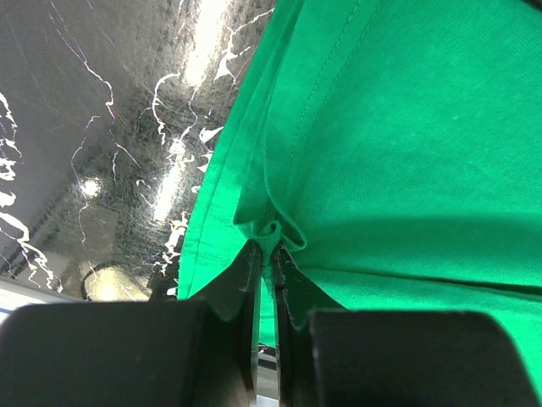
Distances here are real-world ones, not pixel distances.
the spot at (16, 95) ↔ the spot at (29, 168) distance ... 0.053 m.
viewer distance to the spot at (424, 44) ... 0.103 m.
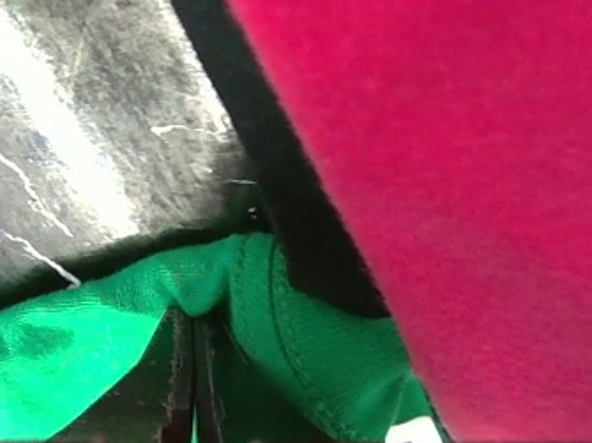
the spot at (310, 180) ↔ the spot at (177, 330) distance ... 0.037 m.
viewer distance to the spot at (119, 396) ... 0.093 m.
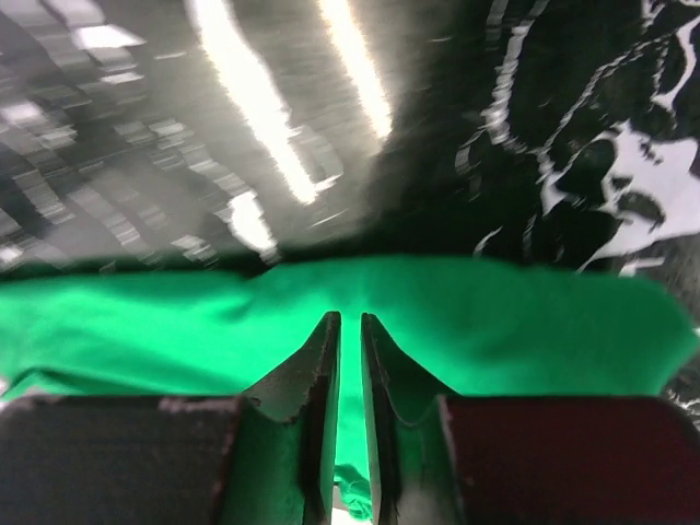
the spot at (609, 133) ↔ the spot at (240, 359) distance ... 0.177 m.
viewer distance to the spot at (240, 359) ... 0.209 m.
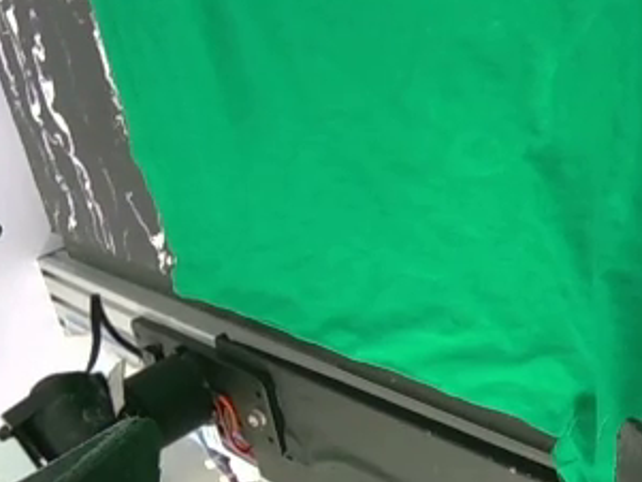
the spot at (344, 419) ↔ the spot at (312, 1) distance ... 0.265 m.
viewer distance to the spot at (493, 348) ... 0.403 m.
